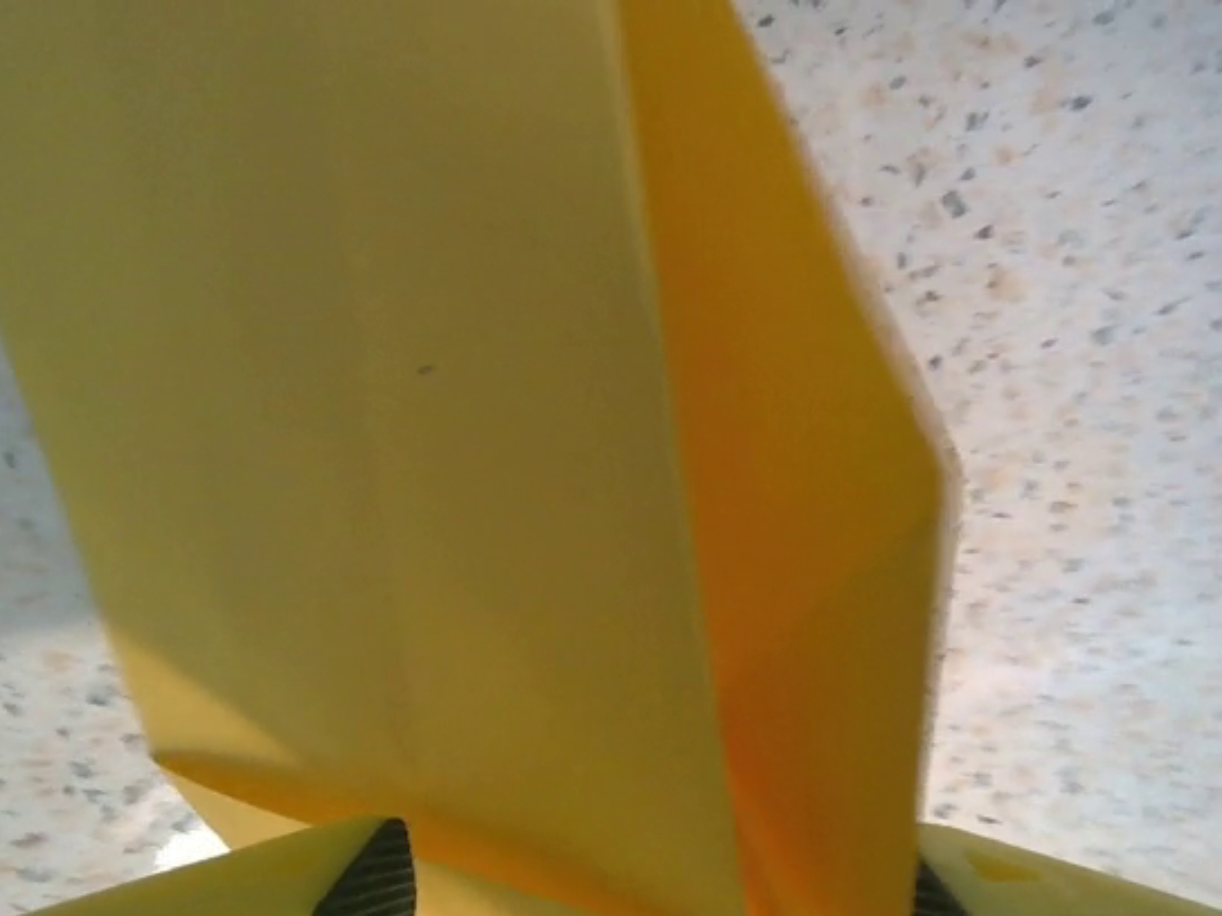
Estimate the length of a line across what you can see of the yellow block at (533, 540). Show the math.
Real span ~ 13.1 cm
Edge pixels: (77, 540), (937, 540)
Span in pixels = 937 - 77 = 860 px
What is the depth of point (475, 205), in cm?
11.5
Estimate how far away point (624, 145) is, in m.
0.12
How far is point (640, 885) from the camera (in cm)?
12.9
